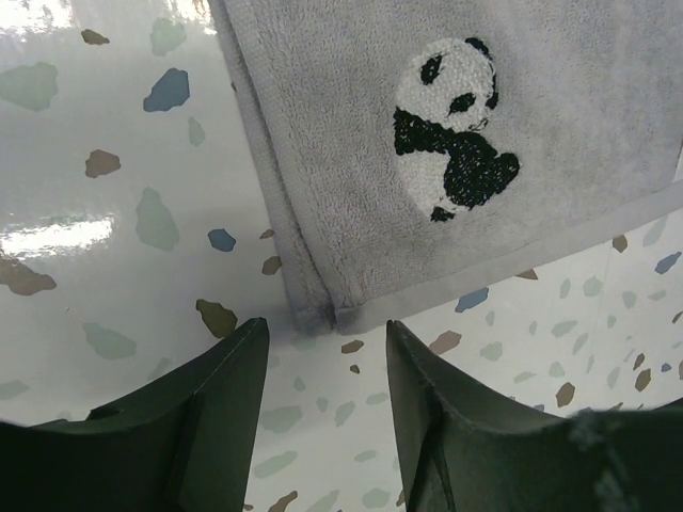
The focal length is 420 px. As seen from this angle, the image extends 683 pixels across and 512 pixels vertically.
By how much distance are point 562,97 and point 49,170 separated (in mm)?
188

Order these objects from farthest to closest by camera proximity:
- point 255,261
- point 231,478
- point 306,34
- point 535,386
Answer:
1. point 535,386
2. point 255,261
3. point 306,34
4. point 231,478

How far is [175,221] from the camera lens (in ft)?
0.448

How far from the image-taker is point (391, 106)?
14.8cm

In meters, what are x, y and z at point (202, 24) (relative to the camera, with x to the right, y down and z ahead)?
(-0.042, -0.068, 0.119)

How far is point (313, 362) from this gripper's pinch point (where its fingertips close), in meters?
0.034

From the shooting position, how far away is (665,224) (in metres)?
0.224

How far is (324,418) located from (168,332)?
0.269 feet

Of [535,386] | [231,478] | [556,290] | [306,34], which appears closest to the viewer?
[231,478]

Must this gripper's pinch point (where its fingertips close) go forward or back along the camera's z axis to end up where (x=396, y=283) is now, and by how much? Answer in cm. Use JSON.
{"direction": "forward", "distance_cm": 2.8}

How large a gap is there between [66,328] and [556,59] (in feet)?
0.676

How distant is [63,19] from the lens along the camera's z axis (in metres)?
0.109

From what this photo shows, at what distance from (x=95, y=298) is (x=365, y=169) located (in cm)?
10.2

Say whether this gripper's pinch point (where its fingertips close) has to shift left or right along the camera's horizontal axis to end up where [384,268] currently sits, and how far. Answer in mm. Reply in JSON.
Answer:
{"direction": "right", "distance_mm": 23}

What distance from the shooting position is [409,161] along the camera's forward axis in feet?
0.520

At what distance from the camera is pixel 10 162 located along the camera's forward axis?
116mm

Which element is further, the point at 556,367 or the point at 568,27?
the point at 556,367

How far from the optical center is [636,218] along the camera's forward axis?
21.4 cm

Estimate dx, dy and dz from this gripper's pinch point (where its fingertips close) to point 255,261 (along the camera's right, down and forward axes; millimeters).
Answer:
(-26, -24, 3)

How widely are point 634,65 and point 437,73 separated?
9.8cm

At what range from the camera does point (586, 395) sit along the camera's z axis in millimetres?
258

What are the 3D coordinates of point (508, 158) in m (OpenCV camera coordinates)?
(0.067, -0.042, 0.172)

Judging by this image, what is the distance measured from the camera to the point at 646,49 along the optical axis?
0.177 metres

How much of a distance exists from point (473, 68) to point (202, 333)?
0.140 m

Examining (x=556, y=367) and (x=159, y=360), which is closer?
(x=159, y=360)

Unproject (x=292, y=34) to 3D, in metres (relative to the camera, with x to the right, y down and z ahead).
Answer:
(-0.017, -0.070, 0.128)

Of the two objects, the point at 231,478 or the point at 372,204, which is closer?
the point at 231,478
